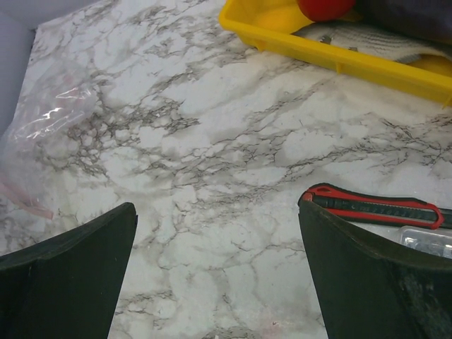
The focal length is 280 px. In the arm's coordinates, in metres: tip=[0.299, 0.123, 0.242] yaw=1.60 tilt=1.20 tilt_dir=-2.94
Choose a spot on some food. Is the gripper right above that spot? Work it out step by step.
Food: at (318, 14)
Where the gripper would land: (298, 233)
Gap right in the image: about 0.060 m
Gap up in the image: about 0.250 m
Image right, in the arm's axes = (cos(yaw), sin(yaw)) = (cos(1.60), sin(1.60)) = (-0.029, 1.000)
Image up, in the arm's axes = (-sin(yaw), cos(yaw)) = (-1.000, -0.029)
Move = gap right * image right + gap up * image up = 0.060 * (-0.029, 1.000) + 0.250 * (-1.000, -0.029) = (-0.252, 0.053) m
Target = tip + move = (0.299, 0.123) + (-0.252, 0.053) = (0.047, 0.176) m
Distance to move = sqrt((-0.252)^2 + 0.053^2) = 0.258 m
Lined up (within 0.02 m)? 0.258 >= 0.02, so no
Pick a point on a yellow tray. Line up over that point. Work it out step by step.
Yellow tray: at (277, 20)
Where the gripper would land: (298, 233)
Gap right in the image: about -0.002 m
Gap up in the image: about 0.321 m
Image right, in the arm's axes = (cos(yaw), sin(yaw)) = (cos(1.60), sin(1.60)) = (-0.029, 1.000)
Image up, in the arm's axes = (-sin(yaw), cos(yaw)) = (-1.000, -0.029)
Move = gap right * image right + gap up * image up = -0.002 * (-0.029, 1.000) + 0.321 * (-1.000, -0.029) = (-0.321, -0.011) m
Target = tip + move = (0.299, 0.123) + (-0.321, -0.011) = (-0.022, 0.112) m
Distance to move = sqrt((-0.321)^2 + (-0.011)^2) = 0.321 m
Lined up to begin with (within 0.02 m)? 0.321 >= 0.02, so no
